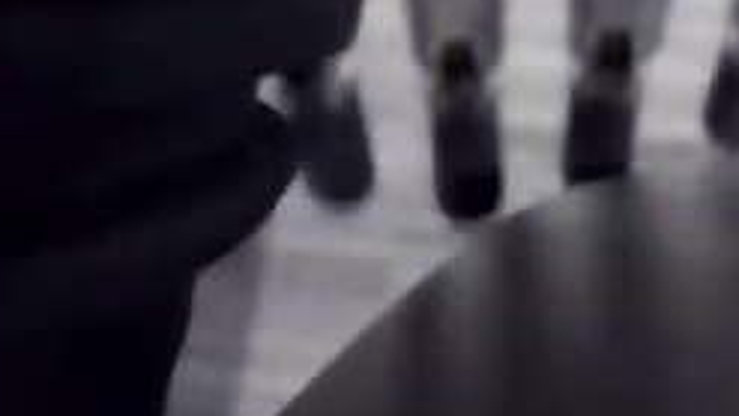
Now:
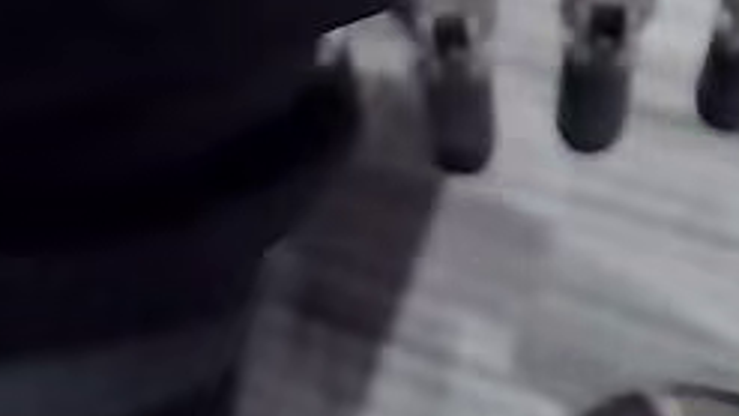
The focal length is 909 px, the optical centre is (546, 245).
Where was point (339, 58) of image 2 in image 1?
on the gripper
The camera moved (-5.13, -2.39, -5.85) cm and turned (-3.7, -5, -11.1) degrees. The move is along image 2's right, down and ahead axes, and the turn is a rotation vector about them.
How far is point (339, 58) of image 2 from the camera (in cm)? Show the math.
Match in image 1: it moves with the camera, so can't triangulate
Depth by eye ≈ 7.1 cm
